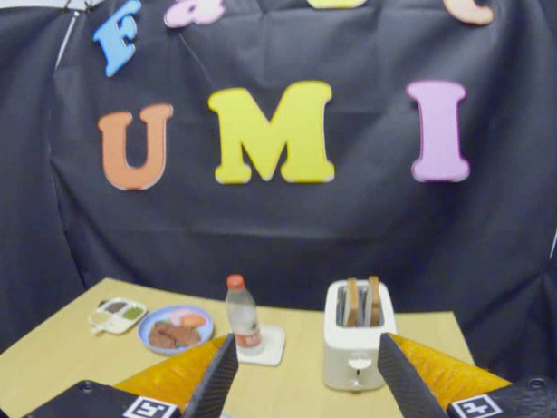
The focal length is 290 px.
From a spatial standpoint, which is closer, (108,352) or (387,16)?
(108,352)

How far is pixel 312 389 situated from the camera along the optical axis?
17.92 inches

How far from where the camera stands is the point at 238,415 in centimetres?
38.9

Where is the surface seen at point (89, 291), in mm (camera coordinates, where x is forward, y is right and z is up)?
(830, -680, -323)

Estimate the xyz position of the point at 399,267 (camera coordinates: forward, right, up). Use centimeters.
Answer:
(75.7, 33.9, -18.8)

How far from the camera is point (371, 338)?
15.53 inches

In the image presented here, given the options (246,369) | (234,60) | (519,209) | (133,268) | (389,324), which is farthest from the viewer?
(133,268)

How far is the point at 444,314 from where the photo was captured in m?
0.639

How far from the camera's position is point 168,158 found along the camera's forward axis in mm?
860

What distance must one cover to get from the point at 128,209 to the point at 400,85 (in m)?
0.960

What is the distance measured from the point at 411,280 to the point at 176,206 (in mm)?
757

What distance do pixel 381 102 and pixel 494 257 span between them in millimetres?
584

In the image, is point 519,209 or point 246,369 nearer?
point 246,369

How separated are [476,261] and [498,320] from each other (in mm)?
268

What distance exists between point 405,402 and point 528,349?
0.880 metres

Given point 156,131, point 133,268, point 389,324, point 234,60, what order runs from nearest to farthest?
point 389,324, point 234,60, point 156,131, point 133,268

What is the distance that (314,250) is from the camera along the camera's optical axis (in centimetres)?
80.4

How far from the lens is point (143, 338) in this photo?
0.585m

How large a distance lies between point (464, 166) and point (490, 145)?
11.2 centimetres

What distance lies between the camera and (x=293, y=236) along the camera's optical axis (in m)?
0.809

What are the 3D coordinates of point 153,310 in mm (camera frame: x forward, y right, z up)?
(743, -370, -331)

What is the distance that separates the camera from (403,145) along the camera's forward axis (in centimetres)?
67.6
